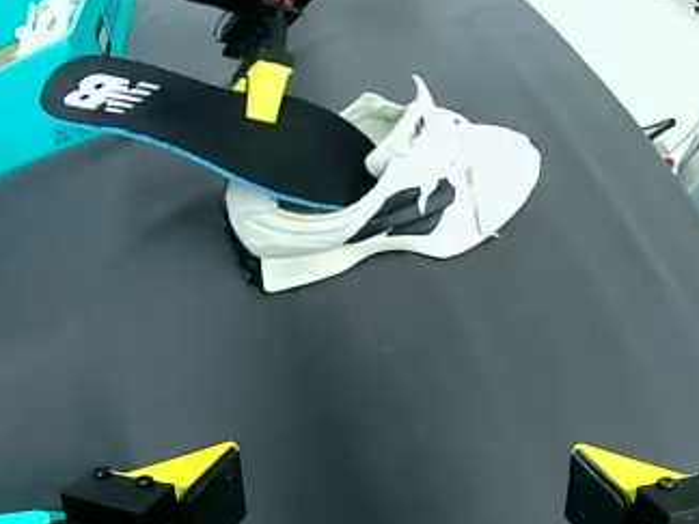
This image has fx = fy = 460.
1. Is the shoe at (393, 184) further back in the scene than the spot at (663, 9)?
No.
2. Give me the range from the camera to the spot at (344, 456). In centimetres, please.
About 31.5 centimetres.
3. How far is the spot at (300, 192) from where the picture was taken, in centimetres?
About 30.4 centimetres.
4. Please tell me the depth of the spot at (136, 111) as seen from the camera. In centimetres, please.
About 25.0 centimetres.
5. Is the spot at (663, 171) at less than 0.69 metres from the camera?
Yes.
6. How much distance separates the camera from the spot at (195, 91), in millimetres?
About 274 millimetres.
